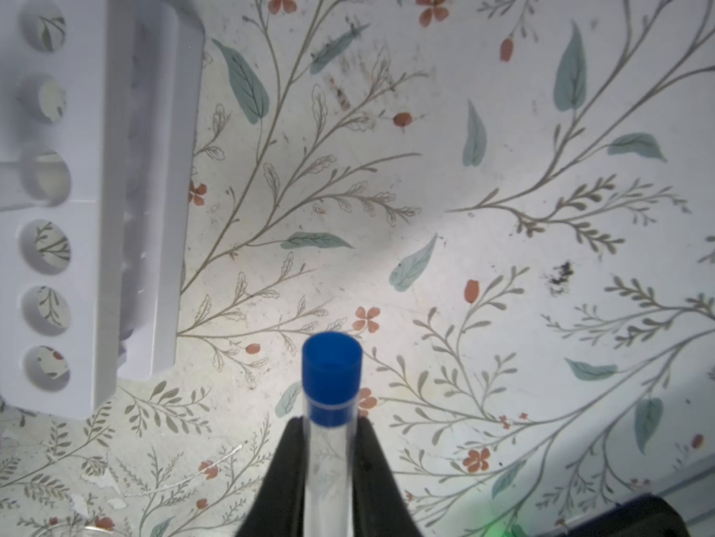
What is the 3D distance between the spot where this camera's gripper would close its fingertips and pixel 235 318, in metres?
0.082

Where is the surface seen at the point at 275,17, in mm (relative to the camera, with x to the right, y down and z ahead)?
(-35, -99, 122)

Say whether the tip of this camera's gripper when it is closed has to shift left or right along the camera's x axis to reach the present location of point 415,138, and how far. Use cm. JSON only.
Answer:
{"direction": "right", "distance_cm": 3.6}

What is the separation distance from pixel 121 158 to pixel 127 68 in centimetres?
2.6

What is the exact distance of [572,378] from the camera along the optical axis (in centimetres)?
17.4

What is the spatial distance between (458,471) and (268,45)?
0.756 ft

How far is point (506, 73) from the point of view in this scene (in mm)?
135

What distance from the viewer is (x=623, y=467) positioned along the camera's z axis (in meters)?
0.190

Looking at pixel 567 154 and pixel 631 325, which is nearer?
pixel 567 154

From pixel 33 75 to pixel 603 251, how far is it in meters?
0.232

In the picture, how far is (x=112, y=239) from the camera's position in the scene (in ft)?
0.319

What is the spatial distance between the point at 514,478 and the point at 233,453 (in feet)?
0.540

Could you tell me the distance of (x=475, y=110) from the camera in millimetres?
137

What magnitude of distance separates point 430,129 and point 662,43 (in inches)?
3.91

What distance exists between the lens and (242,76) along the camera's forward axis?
0.126 meters

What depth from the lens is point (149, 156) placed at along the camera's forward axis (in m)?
0.118

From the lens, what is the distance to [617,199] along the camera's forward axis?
0.498 ft

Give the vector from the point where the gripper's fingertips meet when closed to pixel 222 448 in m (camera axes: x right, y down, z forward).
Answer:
(-0.069, 0.050, 0.076)

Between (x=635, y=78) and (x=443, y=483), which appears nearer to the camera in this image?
(x=635, y=78)

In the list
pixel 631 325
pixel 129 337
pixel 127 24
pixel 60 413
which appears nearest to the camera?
pixel 127 24

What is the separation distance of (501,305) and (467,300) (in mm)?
18

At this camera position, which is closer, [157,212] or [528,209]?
[157,212]

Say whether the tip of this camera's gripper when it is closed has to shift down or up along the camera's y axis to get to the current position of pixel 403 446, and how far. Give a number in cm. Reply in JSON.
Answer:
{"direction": "down", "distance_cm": 4.7}

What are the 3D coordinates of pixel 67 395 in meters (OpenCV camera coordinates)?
(-0.110, 0.045, 0.104)

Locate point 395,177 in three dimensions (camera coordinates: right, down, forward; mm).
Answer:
(17, -40, 142)

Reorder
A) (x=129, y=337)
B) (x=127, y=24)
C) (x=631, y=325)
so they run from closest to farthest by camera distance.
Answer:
(x=127, y=24) → (x=129, y=337) → (x=631, y=325)

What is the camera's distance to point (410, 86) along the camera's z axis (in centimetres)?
13.3
